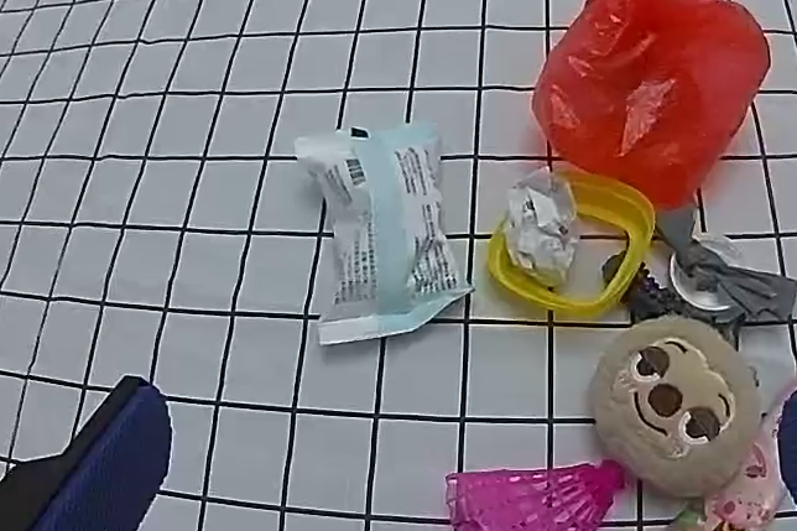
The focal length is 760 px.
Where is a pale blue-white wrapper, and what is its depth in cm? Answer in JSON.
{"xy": [384, 230], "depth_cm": 34.1}
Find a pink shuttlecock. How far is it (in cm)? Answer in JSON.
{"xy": [538, 521], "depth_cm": 26.7}
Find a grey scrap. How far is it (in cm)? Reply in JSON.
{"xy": [724, 280], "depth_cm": 33.9}
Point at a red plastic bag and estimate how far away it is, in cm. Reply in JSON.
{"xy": [650, 82], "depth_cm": 34.9}
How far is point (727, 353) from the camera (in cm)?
29.7
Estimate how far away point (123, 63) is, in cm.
46.1
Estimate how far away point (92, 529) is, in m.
0.082
